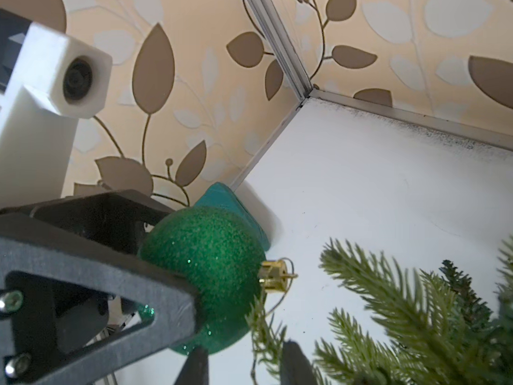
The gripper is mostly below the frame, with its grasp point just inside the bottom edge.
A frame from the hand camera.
**Relative to my gripper, is the round green glitter bauble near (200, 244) on the left or the right? Use a full sentence.**
Measured against the claw, the round green glitter bauble lies left.

**fingertips to the round green glitter bauble, forward component along the approach axis only? In centimeters, please. A rough figure will do. Use a full sentence.**
Along the gripper's pointing direction, the round green glitter bauble lies ahead of the fingertips by 3 cm.

